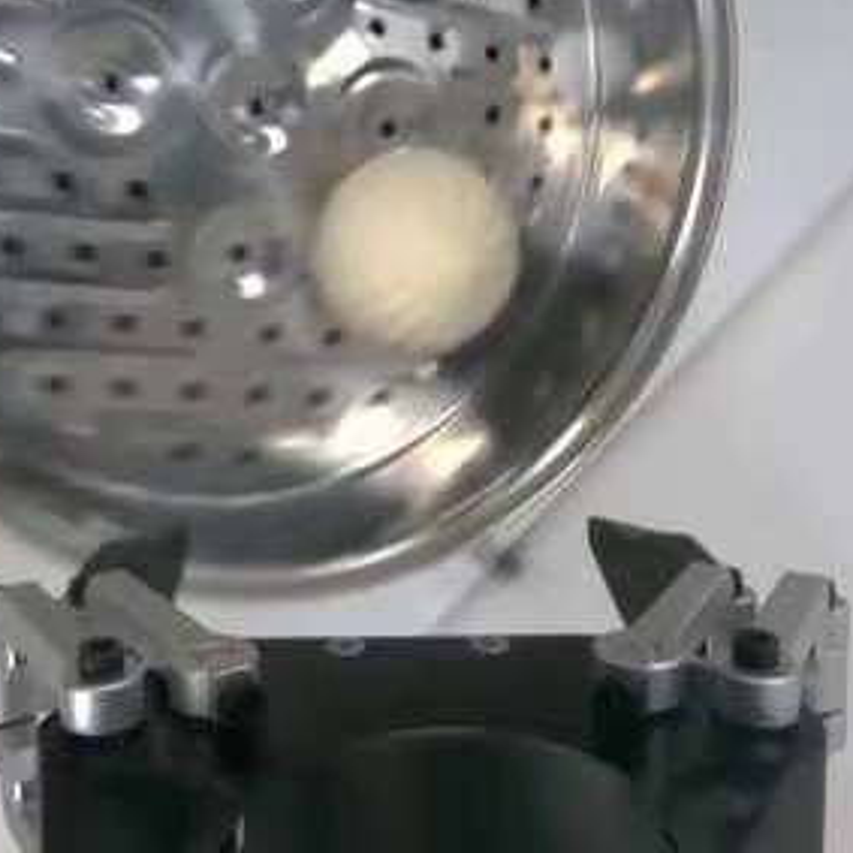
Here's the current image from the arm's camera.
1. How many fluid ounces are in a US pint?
One US pint is 16 US fluid ounces.
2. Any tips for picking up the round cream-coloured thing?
Grip it gently from both sides, since it looks soft and could get squashed.
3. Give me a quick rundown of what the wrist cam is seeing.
A shiny round metal pan with rows of small holes sits on a pale surface, and a round cream-coloured item that looks like a bun rests inside it. The gripper's dark body and two fingers show along the bottom edge. A diagonal line runs across the pale surface on the right.
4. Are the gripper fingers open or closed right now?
Open, spread wide apart
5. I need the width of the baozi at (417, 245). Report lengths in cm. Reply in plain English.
The baozi at (417, 245) has a width of 6.9 centimetres.
